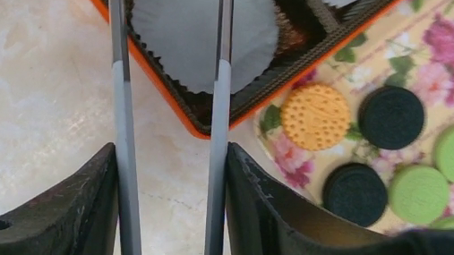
**Let's figure out how wide the black cookie @ (391, 111) is. (in centimetres) A rough figure will do.**
5 centimetres.

